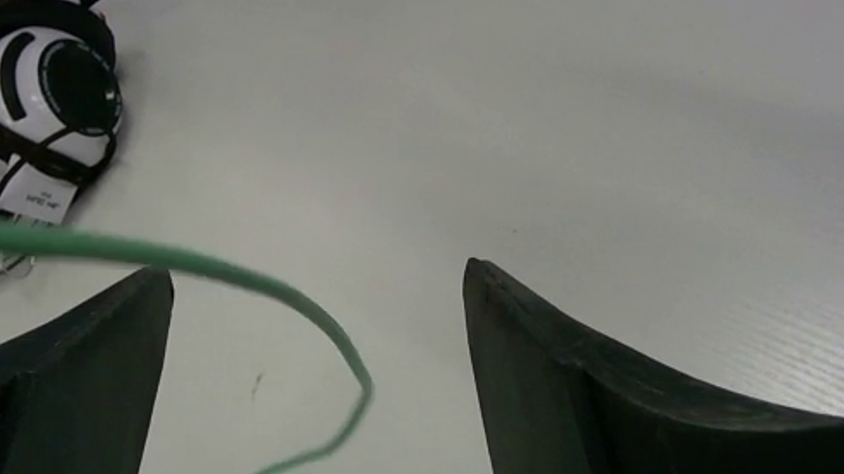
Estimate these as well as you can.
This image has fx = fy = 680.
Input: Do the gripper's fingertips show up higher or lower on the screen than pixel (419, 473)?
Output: higher
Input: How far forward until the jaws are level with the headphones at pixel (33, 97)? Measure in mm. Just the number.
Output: 223
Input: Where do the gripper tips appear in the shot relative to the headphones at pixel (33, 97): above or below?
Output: below
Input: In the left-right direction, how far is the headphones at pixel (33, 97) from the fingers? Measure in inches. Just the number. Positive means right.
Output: -7.0
